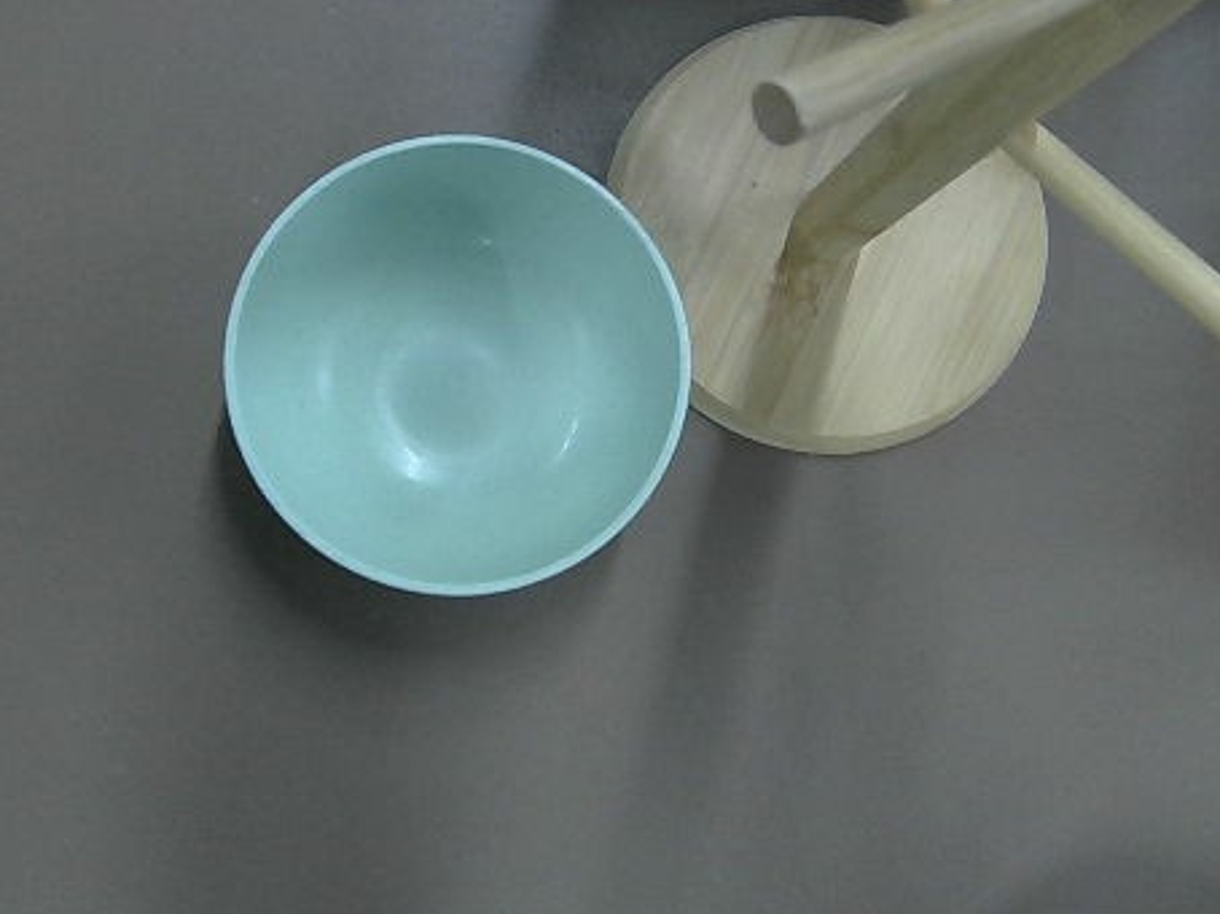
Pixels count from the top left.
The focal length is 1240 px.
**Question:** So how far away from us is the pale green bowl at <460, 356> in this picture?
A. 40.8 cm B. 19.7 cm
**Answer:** A

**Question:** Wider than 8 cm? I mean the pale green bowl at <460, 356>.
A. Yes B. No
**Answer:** A

